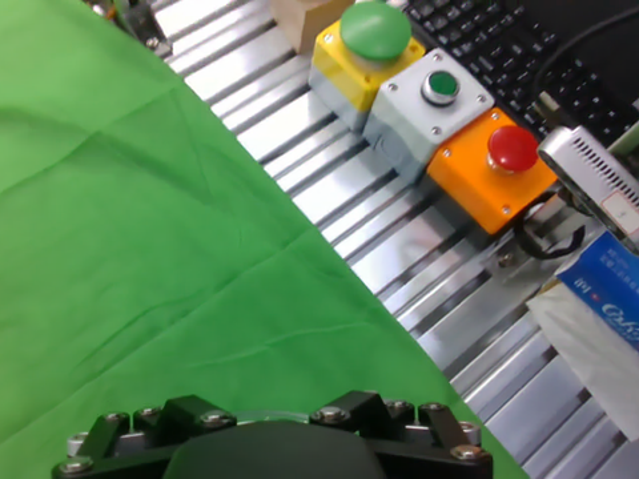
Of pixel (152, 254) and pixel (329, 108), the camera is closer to pixel (152, 254).
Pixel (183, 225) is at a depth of 50 centimeters.
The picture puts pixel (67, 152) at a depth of 51 centimeters.
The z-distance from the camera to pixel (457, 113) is 49 centimeters.
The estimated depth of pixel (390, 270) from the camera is 51 centimeters.
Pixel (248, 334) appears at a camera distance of 47 centimeters.
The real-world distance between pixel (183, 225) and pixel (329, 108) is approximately 18 centimeters.
